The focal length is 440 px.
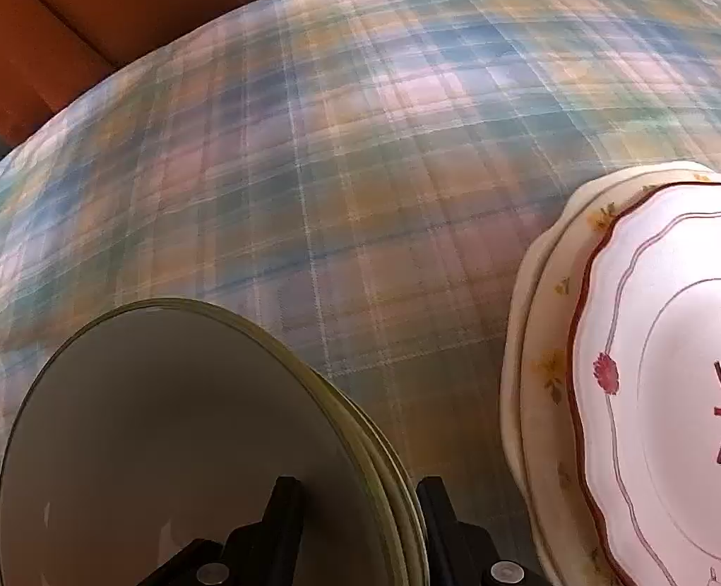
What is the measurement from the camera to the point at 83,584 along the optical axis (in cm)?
9.6

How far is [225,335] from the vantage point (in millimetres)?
89

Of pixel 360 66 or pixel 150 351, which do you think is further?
pixel 360 66

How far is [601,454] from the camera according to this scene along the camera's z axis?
10.1cm

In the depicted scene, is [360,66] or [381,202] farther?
[360,66]

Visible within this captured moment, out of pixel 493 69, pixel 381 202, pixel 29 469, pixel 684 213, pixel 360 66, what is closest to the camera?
pixel 29 469

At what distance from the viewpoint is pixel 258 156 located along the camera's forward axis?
0.845 feet

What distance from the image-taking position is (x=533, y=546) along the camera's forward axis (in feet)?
0.440

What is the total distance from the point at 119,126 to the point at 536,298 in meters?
0.368

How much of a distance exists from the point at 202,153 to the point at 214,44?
0.555 feet

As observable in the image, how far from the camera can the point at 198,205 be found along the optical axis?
25.0 centimetres

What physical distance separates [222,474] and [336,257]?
4.77 inches

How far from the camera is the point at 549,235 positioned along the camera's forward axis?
15.1cm

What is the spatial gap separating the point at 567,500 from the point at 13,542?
0.558 feet

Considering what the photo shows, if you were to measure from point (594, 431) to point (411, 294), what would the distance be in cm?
10.4

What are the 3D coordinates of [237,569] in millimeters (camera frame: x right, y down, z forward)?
(-24, 52, 69)

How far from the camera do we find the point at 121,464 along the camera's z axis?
0.114 metres

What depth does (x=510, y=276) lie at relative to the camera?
0.186 m

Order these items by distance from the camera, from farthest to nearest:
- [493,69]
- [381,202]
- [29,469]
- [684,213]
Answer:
[493,69], [381,202], [684,213], [29,469]

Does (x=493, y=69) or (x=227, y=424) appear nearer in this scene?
(x=227, y=424)

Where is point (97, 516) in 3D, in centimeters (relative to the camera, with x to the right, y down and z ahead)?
(-8.7, 6.8, 10.8)

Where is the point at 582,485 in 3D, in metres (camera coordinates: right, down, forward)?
(0.061, 0.049, 0.098)

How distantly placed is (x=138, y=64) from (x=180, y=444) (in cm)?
43.7
